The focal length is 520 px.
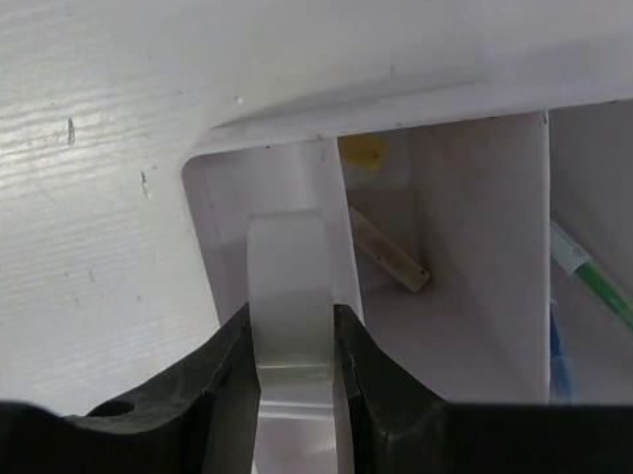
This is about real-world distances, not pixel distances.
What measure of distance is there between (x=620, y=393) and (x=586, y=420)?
0.482 ft

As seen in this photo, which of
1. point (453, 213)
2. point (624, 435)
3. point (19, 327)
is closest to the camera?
point (624, 435)

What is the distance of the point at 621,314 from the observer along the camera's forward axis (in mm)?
162

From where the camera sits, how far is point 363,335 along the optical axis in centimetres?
11.5

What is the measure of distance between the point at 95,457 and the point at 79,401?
0.238m

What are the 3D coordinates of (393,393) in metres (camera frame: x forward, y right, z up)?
(0.083, 0.012, -0.025)

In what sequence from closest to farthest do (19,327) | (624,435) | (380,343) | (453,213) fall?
(624,435), (453,213), (380,343), (19,327)

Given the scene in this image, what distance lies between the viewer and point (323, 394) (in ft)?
0.588

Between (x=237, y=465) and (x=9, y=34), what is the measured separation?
0.191 m

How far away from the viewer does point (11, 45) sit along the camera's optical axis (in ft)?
0.667

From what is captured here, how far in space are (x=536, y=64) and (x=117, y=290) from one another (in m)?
0.221

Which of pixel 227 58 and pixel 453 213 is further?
pixel 227 58

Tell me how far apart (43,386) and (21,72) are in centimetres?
14.5

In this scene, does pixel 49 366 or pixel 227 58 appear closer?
pixel 227 58

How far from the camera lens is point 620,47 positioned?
0.242m

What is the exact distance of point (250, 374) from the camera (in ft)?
0.385

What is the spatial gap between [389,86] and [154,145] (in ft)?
0.349

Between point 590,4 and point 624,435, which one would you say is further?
point 590,4

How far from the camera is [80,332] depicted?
24.2 cm

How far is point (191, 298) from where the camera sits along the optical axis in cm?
24.6

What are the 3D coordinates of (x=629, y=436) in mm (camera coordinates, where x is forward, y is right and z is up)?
(33, 20, -13)

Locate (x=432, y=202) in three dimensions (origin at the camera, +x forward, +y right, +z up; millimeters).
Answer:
(219, 49, 14)

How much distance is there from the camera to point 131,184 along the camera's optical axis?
22.6 cm
